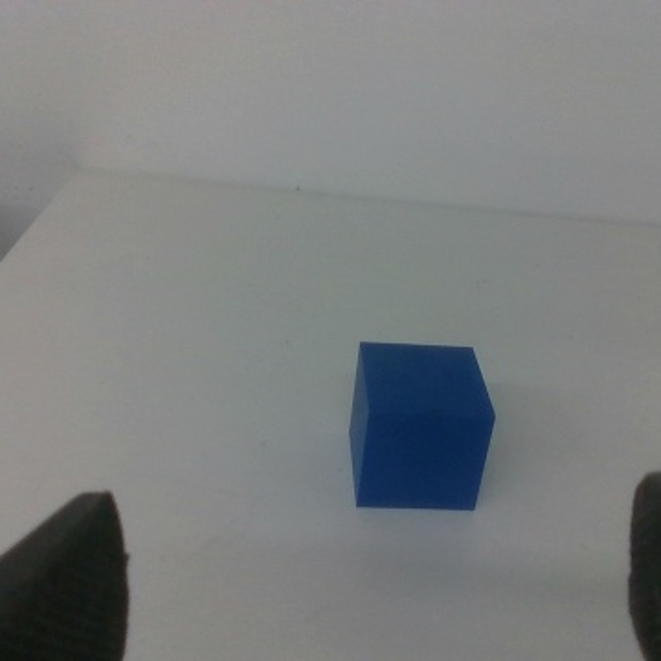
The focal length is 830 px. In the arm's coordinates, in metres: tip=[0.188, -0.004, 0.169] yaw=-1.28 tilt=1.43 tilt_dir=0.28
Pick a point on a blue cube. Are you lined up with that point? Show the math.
Blue cube: at (417, 426)
Going straight down, the gripper lands: below the picture
Error right in the picture ~ 0.028 m
Error up in the picture ~ 0.168 m
Picture right, in the arm's axes = (cos(yaw), sin(yaw)) = (cos(-1.28), sin(-1.28)) = (0.287, -0.958)
Picture up, in the arm's axes = (-sin(yaw), cos(yaw)) = (0.958, 0.287)
Move = error right * picture right + error up * picture up = 0.028 * (0.287, -0.958) + 0.168 * (0.958, 0.287) = (0.169, 0.021) m
Goal = tip + move = (0.188, -0.004) + (0.169, 0.021) = (0.357, 0.017) m
Length of the move = sqrt(0.169**2 + 0.021**2) = 0.170 m
Lined up (within 0.02 m)? 0.170 >= 0.02, so no
